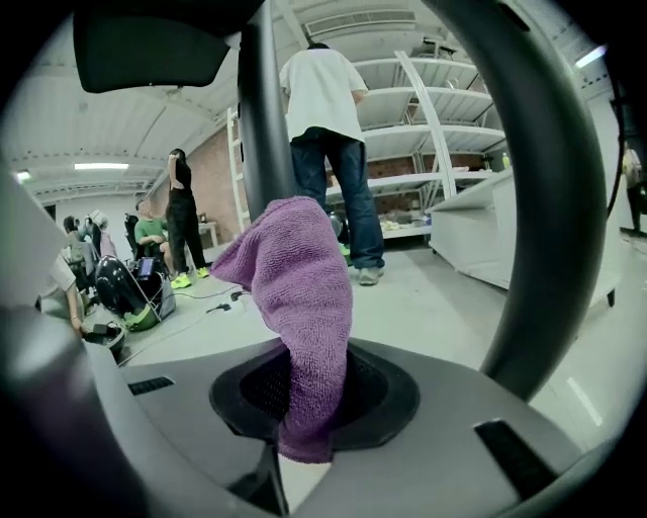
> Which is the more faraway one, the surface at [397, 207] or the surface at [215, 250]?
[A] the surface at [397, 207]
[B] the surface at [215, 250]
[B]
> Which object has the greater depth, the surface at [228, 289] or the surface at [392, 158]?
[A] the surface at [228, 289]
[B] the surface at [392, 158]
[B]
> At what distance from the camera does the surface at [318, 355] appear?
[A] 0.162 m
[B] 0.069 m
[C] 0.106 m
[B]
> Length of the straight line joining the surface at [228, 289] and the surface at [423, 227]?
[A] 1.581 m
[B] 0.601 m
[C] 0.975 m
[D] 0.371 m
[A]
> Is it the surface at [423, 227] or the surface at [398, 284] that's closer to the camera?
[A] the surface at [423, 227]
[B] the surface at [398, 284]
[B]
